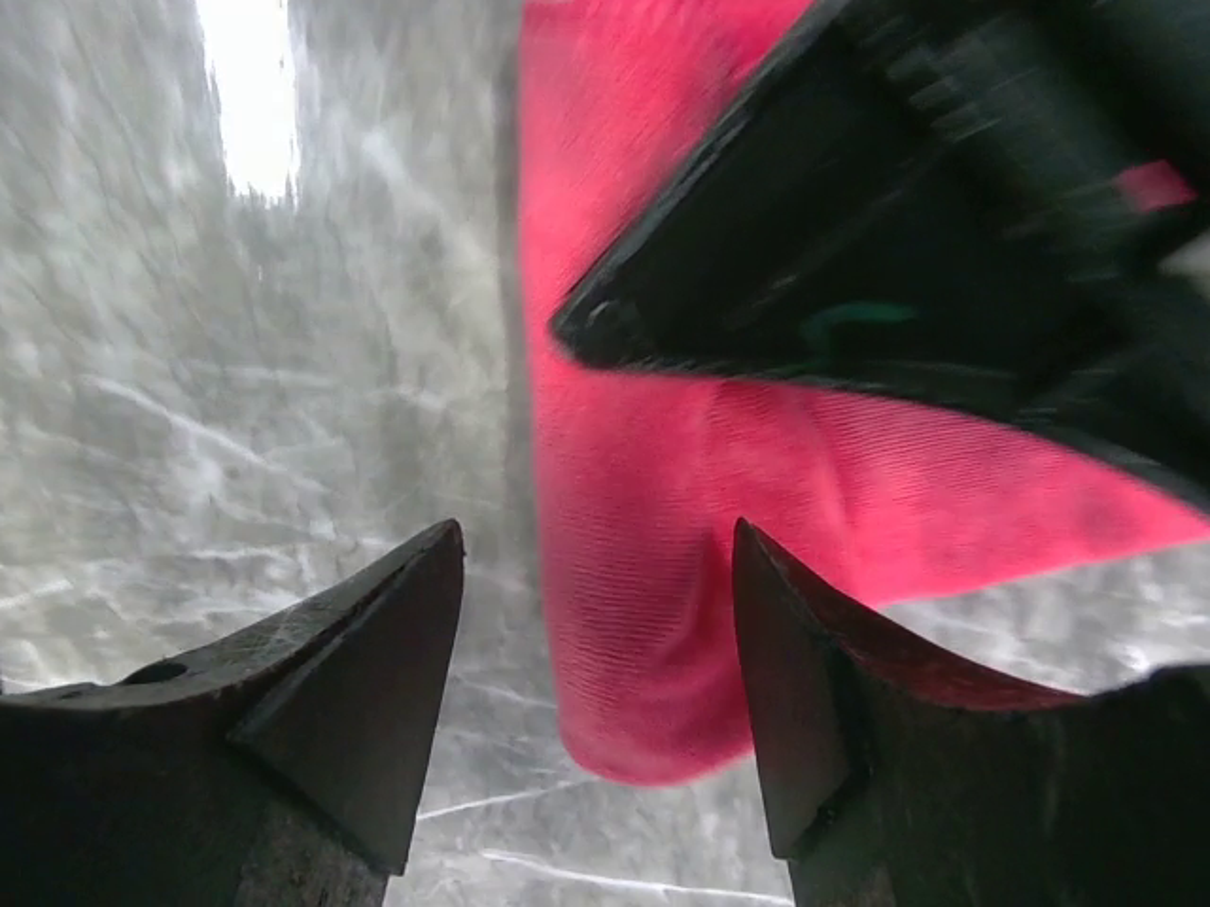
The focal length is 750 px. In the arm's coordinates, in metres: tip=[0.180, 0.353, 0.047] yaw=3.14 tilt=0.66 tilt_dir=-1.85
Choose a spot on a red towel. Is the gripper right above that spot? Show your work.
Red towel: pixel (662, 643)
Where the gripper would land: (592, 539)
Gap right in the picture ≈ 0.013 m
Gap up in the picture ≈ -0.021 m
Picture right, in the arm's axes = (cos(yaw), sin(yaw)) = (cos(3.14), sin(3.14)) = (-1.000, 0.002)
Picture up, in the arm's axes = (-sin(yaw), cos(yaw)) = (-0.002, -1.000)
Move = gap right * picture right + gap up * picture up = 0.013 * (-1.000, 0.002) + (-0.021) * (-0.002, -1.000) = (-0.013, 0.021) m
New position = tip + move = (0.180, 0.353) + (-0.013, 0.021) = (0.167, 0.374) m
Distance to move = sqrt((-0.013)^2 + 0.021^2) = 0.025 m
Lined up (within 0.02 m)? 0.025 >= 0.02, so no
